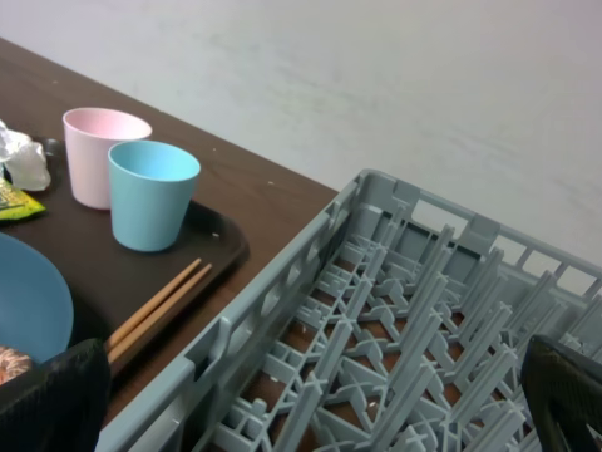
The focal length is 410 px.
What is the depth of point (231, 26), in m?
0.611
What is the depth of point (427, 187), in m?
0.592
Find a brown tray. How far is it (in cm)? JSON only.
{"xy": [114, 275], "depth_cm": 34.0}
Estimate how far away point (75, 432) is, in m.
0.082
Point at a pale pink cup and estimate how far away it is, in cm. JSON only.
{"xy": [87, 152], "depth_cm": 36.0}
